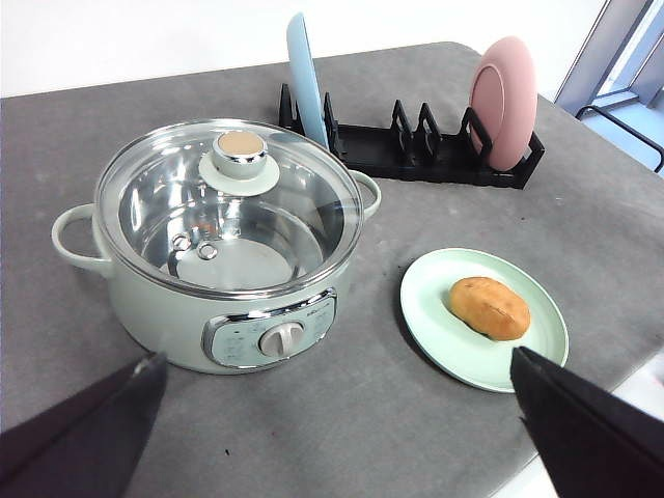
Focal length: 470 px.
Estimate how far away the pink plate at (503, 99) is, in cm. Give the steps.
Actual span ≈ 19.2 cm
Edge pixels: (503, 38), (503, 170)
Span in the image = 170 − 38 = 132 px
Depth = focal length × actual span / span in the image = 470 × 19.2 / 132 = 68.4 cm
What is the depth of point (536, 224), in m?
0.735
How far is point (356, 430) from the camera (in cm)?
45.2
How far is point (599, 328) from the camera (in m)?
0.608
